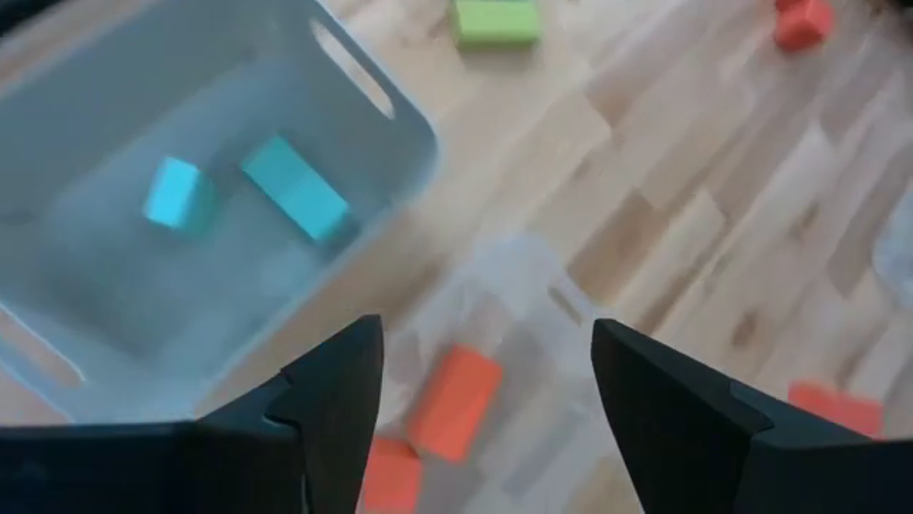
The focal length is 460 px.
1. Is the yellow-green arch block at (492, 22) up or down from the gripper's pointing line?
Up
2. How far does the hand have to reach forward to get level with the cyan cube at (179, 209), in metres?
Approximately 0.11 metres
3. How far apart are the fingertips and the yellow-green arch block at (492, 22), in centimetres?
Approximately 28 centimetres
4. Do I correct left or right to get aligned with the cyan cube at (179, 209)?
Left
